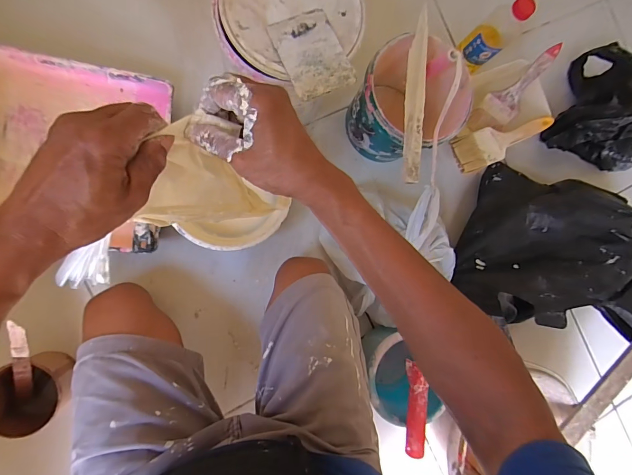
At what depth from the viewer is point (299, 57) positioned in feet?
1.375

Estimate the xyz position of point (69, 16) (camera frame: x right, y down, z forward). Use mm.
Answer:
(-415, -371, 572)

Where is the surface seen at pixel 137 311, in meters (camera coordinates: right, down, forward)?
(-0.256, 0.107, 0.488)

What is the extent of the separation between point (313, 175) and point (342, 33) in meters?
0.285

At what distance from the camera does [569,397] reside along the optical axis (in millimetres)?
536

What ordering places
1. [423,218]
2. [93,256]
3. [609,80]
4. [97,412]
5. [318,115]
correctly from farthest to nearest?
[609,80]
[318,115]
[423,218]
[97,412]
[93,256]

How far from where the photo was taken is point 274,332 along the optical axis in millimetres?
490

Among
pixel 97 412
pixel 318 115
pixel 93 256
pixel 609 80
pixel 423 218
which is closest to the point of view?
pixel 93 256

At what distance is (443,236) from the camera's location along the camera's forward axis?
53.5 cm

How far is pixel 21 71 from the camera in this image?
0.511m

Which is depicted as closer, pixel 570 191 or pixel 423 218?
pixel 423 218

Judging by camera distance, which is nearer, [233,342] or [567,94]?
[233,342]

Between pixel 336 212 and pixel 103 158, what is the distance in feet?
0.517

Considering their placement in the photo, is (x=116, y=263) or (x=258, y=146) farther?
(x=116, y=263)

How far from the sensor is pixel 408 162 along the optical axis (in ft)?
1.580

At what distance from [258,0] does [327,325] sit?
0.427m

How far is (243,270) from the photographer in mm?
607

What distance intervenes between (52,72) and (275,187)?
50.9 centimetres

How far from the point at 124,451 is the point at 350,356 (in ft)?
0.939

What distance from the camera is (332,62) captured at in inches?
16.70

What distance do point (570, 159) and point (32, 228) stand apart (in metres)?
0.879

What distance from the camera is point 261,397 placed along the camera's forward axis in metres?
0.476

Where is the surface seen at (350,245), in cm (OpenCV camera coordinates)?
(2.7, 0.6, 26.6)
